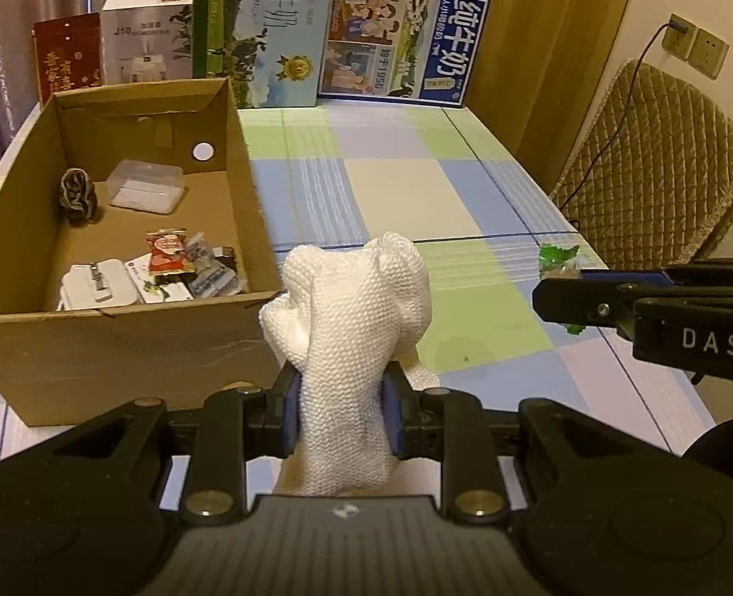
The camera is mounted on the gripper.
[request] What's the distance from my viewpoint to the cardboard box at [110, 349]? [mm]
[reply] 249 mm
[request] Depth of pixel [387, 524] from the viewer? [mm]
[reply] 59 mm
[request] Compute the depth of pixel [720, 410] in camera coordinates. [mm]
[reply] 809 mm
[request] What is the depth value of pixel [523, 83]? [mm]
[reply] 938 mm
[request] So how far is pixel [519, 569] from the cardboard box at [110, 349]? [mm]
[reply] 265 mm
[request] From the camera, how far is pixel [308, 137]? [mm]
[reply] 646 mm
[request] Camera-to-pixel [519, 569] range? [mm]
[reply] 49 mm
